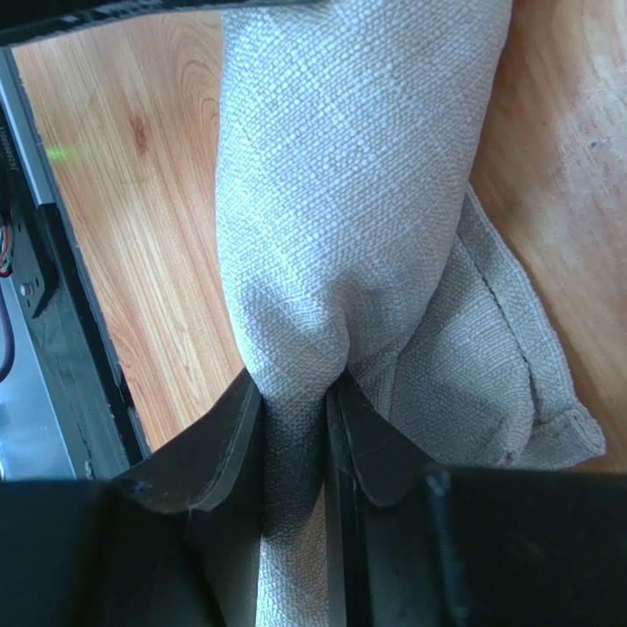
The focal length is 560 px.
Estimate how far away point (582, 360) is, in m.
0.107
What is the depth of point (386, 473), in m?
0.077
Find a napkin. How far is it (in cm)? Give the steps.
Pixel: (346, 169)
Edge pixels: (231, 323), (535, 291)
Size in the image = sqrt((535 - 231)^2 + (323 - 291)^2) = 306 px
True size: about 6.1 cm
Distance from the camera = focal length * true size / size in the image = 560 * 6.1 / 306 = 11.2 cm
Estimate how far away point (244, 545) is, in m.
0.083
